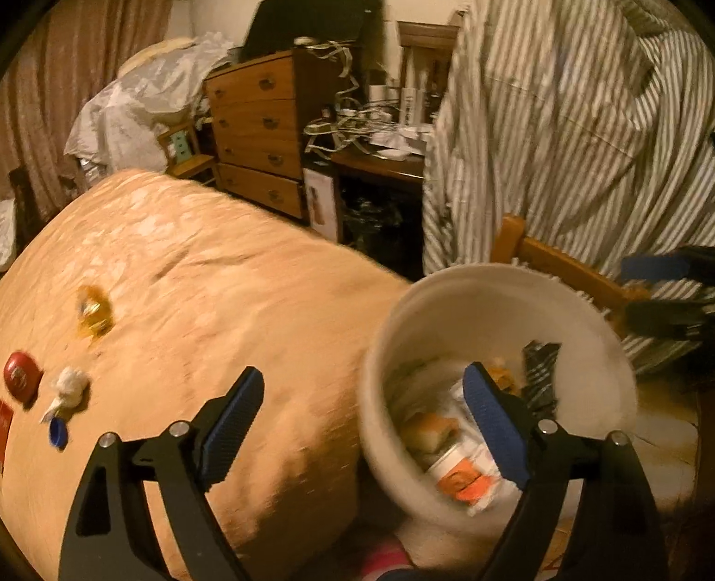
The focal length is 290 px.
**Could you work out the distance between the spot at column 317, row 282 and the spot at column 468, row 430 (cm)?**
25.3

**Could you work out the distance between the spot at column 303, row 205 and the spot at column 542, row 192 (cm)?**
103.4

**Could you work out the distance between the spot at column 370, row 101 and the spot at column 307, row 371 (cm)?**
118.7

**Is the spot at column 307, row 371 nearer than 50cm to the camera or not?**
Yes

